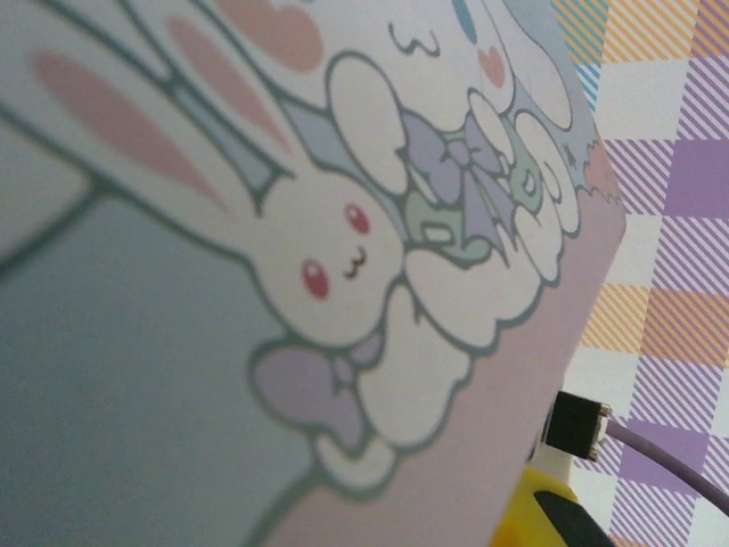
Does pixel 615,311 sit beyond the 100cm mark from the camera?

Nope.

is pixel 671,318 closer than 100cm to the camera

Yep.

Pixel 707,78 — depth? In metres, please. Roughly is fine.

0.50

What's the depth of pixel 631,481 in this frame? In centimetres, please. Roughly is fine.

59

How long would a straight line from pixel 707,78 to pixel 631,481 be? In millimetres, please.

509

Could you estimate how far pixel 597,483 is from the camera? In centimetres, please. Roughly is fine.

61

